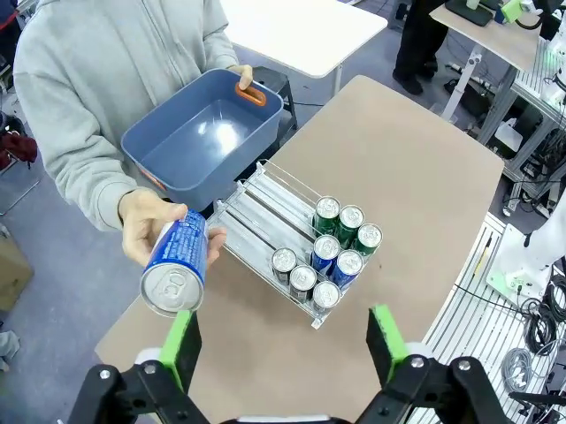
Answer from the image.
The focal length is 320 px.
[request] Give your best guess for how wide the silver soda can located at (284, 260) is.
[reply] Approximately 45 millimetres
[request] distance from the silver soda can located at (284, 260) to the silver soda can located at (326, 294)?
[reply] Approximately 107 millimetres
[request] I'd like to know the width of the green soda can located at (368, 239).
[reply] Approximately 48 millimetres
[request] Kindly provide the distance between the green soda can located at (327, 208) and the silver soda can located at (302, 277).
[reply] Approximately 151 millimetres
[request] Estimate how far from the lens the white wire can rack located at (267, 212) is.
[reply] Approximately 796 millimetres
